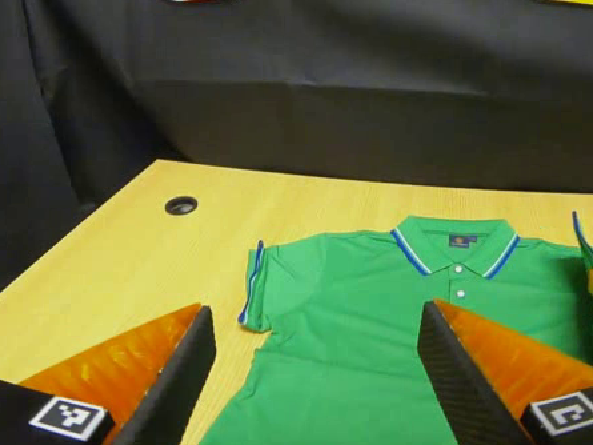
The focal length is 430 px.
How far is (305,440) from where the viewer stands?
0.323 meters

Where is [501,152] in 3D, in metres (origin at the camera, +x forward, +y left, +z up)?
(0.602, -0.320, 0.114)

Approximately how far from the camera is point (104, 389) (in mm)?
97

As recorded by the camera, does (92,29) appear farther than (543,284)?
Yes

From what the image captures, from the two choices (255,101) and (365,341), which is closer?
(365,341)

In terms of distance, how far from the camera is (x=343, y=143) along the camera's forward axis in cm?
67.5

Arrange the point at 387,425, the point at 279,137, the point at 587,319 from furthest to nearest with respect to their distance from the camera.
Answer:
1. the point at 279,137
2. the point at 587,319
3. the point at 387,425

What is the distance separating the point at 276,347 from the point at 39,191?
0.666 metres

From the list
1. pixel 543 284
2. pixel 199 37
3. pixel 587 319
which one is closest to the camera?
pixel 587 319

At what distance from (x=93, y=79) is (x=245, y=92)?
0.325m

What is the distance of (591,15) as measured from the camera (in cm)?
42.6

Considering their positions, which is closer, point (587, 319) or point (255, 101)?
point (587, 319)

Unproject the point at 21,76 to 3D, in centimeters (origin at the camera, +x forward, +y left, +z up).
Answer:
(65.2, 53.7, 28.5)

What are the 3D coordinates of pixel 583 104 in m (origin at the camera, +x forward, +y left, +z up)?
(0.507, -0.427, 0.179)

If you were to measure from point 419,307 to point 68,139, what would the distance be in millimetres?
760

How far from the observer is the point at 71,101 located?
29.36 inches

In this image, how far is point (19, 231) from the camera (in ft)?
2.537

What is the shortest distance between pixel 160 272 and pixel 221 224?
0.435 ft

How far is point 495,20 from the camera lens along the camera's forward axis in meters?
0.477

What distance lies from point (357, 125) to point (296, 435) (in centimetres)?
50.4

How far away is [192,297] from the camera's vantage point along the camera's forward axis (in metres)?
0.486

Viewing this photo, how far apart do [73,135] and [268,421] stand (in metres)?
0.742

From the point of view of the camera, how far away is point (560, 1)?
0.430m
